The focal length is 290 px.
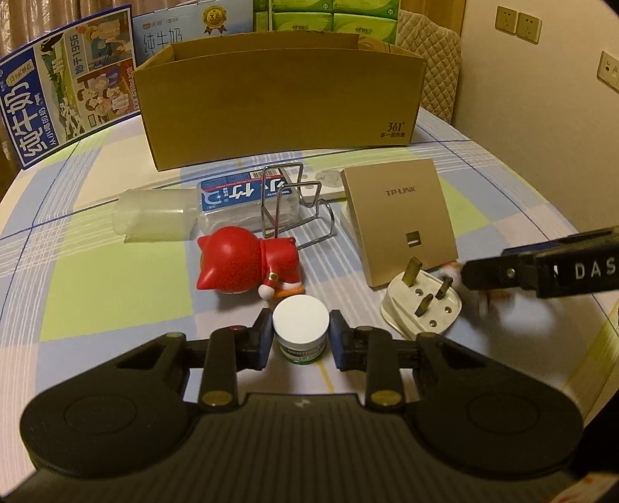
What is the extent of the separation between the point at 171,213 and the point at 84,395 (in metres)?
0.192

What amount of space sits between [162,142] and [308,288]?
0.228 m

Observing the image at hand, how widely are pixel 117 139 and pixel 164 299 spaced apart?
0.346 metres

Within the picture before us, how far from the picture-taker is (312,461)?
0.042 m

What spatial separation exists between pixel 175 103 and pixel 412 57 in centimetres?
26.7

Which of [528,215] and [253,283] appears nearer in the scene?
[253,283]

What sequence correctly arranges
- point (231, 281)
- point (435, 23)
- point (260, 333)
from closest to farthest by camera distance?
point (260, 333)
point (231, 281)
point (435, 23)

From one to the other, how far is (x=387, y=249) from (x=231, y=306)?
0.117m

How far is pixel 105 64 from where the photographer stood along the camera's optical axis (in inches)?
13.12

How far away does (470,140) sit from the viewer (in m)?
0.402

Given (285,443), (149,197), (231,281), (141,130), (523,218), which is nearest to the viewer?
(285,443)

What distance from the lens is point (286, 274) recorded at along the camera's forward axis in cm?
18.5

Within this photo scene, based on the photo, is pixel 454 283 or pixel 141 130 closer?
pixel 454 283

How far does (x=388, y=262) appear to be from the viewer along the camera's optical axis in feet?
0.656

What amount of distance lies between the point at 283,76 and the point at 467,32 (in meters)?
0.898

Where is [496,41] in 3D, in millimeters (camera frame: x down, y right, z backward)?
(-643, 615, -578)

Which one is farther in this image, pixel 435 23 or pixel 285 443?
pixel 435 23

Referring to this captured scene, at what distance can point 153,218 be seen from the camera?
22.0cm

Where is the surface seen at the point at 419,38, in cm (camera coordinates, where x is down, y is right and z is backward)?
(-59.4, 33.6, -62.0)

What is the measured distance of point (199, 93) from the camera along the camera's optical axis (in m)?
0.250

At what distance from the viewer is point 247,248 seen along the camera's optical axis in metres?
0.176

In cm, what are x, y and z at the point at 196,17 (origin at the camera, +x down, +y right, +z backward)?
(-40.5, -18.9, -36.8)

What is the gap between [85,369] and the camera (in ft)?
0.471
